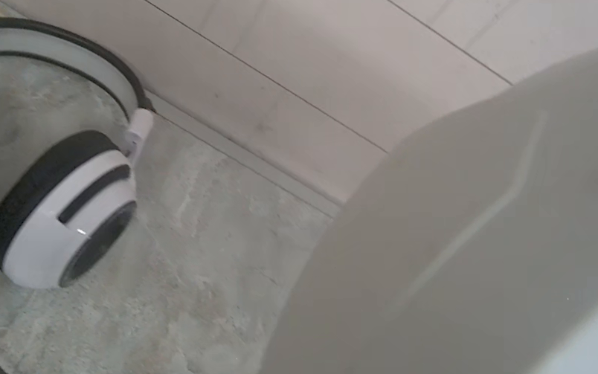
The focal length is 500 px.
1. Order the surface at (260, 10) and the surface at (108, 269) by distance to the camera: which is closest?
the surface at (108, 269)
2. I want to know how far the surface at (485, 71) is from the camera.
about 43.7 cm
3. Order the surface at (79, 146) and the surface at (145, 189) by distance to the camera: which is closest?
the surface at (79, 146)
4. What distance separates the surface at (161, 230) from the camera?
about 40.8 cm
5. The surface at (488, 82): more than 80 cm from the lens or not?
no
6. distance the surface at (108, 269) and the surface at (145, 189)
about 7.4 cm
